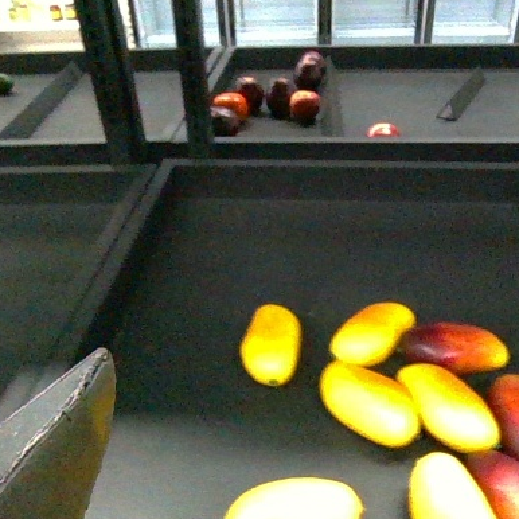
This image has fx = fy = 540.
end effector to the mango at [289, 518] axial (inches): 7.7
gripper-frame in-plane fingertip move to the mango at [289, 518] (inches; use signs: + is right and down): -0.3, 13.4
